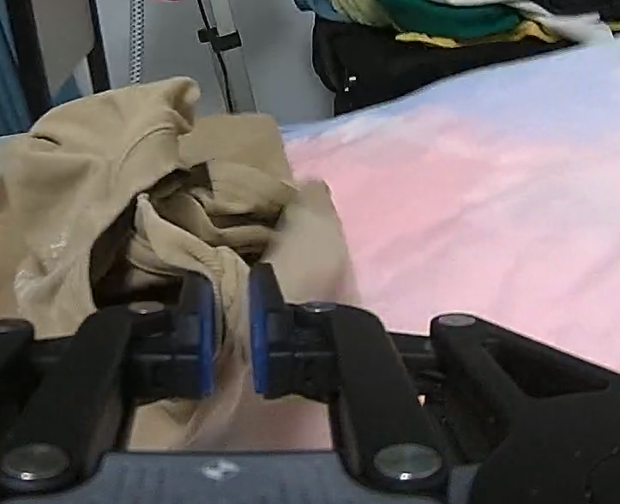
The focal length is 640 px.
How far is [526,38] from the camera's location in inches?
44.26

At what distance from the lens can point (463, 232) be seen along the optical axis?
1.348ft

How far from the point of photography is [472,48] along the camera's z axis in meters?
1.145

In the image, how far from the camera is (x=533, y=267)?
37.7 cm

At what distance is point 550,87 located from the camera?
50.8cm

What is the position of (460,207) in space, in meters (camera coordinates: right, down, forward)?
(0.104, -0.028, 0.430)

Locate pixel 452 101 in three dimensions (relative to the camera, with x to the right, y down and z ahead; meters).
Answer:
(0.124, -0.125, 0.526)

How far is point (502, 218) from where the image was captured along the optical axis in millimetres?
413

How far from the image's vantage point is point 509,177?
1.444ft

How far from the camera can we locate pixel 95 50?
128.0 cm

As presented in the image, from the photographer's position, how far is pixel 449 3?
1.087 metres

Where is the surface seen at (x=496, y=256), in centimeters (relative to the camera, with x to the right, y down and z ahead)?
(11.7, 0.6, 39.0)
